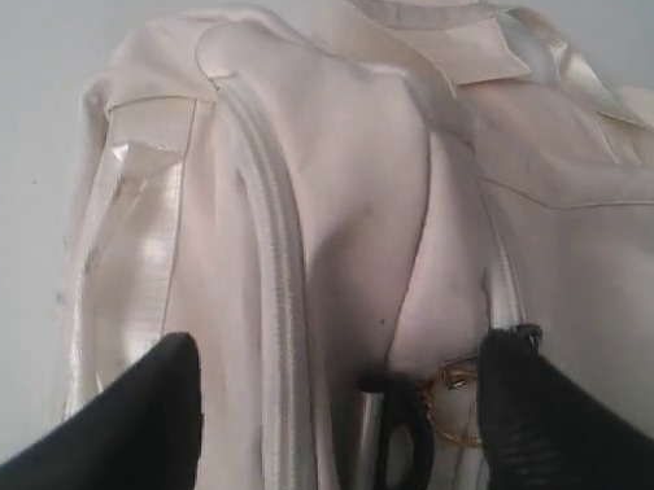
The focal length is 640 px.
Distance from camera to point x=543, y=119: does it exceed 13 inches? yes
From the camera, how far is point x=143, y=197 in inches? 11 inches
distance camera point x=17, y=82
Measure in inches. 13 inches
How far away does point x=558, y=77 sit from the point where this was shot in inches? 19 inches
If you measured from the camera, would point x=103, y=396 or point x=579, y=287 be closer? point x=103, y=396
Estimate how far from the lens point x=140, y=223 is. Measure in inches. 11 inches
